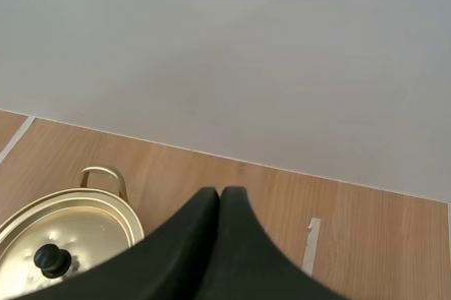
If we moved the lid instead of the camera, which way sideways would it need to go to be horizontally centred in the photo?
right
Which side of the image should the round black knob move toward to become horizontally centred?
right
